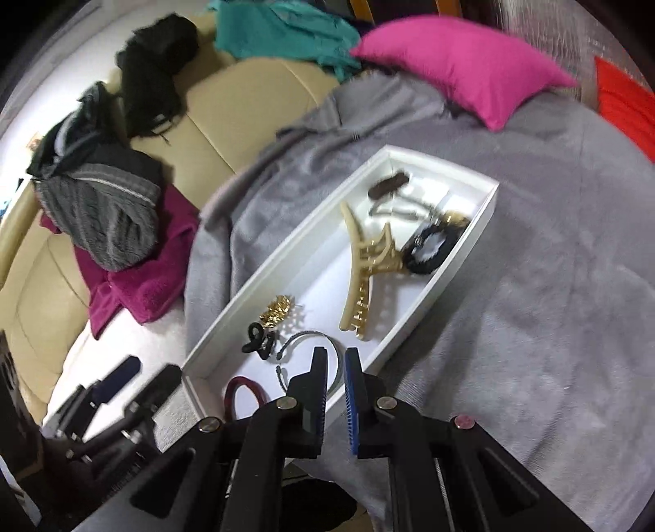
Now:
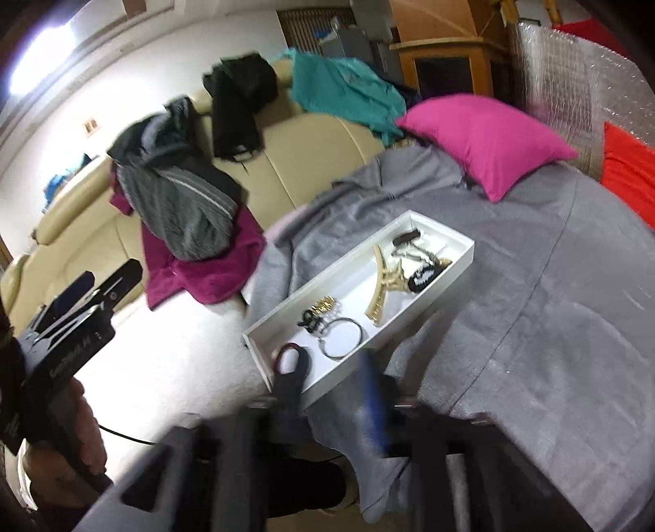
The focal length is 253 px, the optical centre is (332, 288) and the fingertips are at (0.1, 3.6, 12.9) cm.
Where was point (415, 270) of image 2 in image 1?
[411, 236]
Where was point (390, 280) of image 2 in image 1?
[374, 260]
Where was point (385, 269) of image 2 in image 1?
[363, 241]
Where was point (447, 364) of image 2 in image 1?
[484, 392]
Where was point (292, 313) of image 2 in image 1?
[235, 329]
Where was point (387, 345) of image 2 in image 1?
[385, 366]
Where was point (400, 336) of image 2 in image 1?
[406, 351]
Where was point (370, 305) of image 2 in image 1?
[347, 306]
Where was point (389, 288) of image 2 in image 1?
[373, 272]
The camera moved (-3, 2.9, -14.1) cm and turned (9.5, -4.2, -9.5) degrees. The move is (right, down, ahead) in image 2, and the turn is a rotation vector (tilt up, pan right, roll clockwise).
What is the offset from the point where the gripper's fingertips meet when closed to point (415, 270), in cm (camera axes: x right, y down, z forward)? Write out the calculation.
Same point in image 1: (411, 236)
Lens distortion: small
With the camera's turn undone = (411, 236) rotated by (-9.5, 4.2, 9.5) degrees = (435, 293)
Disparity in y = 293 - 270 = 23 px
Pixels from centre = 293 - 288 = 5 px
Depth = (focal length * move down - pixels from centre * move ahead) / disparity = (253 * 2.9 - 5 * (-14.1)) / 23 = (733.7 - (-70.5)) / 23 = 804.2 / 23 = 35.0 cm
Right of the camera ~ 12.1 cm
Down from the camera ~ -2.6 cm
From the fingertips = (right, down, depth) - fingertips = (12.1, -2.6, 35.0) - (0.1, 3.6, 12.9) = (12.0, -6.2, 22.1) cm
Between the fingers? no
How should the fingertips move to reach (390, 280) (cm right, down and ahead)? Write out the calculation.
Same point in image 1: (374, 260)
Lens distortion: small
With the camera's turn undone = (374, 260) rotated by (-9.5, 4.2, 9.5) degrees = (394, 311)
Disparity in y = 311 - 280 = 31 px
Pixels from centre = 311 - 288 = 23 px
Depth = (focal length * move down - pixels from centre * move ahead) / disparity = (253 * 2.9 - 23 * (-14.1)) / 31 = (733.7 - (-324.3)) / 31 = 1058 / 31 = 34.1 cm
Right of the camera ~ 8.0 cm
Down from the camera ~ -1.1 cm
From the fingertips = (right, down, depth) - fingertips = (8.0, -1.1, 34.1) - (0.1, 3.6, 12.9) = (7.9, -4.7, 21.2) cm
Between the fingers? no
